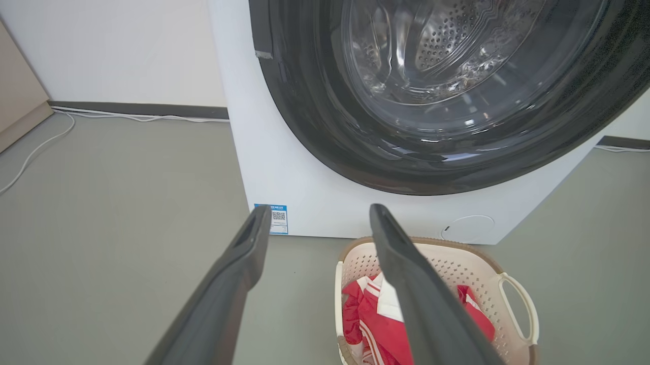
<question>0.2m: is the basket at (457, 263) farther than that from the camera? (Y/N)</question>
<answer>Y</answer>
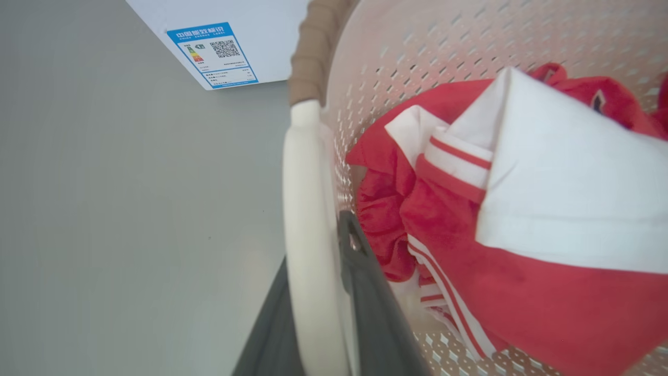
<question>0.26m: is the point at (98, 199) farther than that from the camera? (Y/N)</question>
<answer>Y</answer>
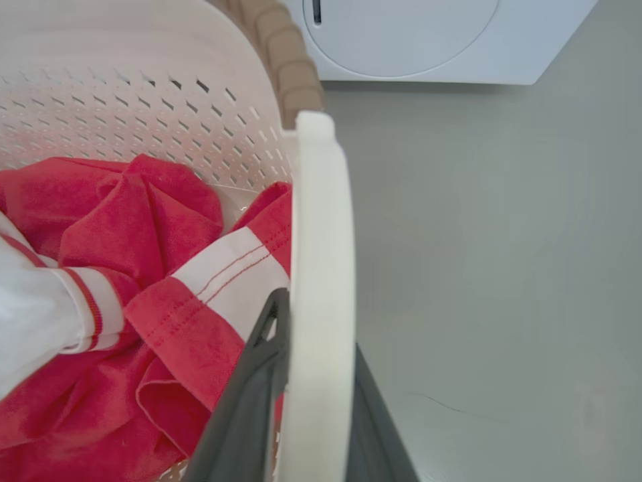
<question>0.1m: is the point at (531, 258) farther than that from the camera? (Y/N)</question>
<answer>Y</answer>
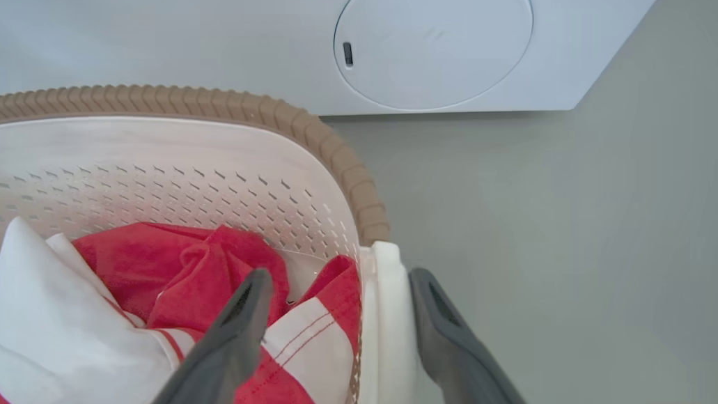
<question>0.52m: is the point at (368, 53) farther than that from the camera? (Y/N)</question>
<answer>N</answer>
